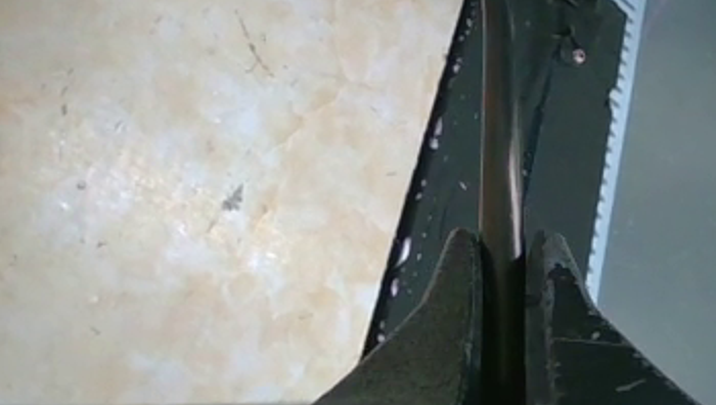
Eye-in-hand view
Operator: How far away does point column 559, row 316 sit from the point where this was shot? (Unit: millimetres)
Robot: Approximately 104 millimetres.
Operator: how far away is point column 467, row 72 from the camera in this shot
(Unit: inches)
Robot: Approximately 18.1 inches.
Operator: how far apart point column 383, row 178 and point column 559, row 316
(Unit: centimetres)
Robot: Approximately 31.7 centimetres.
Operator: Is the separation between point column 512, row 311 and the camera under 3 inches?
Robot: No.
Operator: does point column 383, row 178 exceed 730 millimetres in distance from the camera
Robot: No.
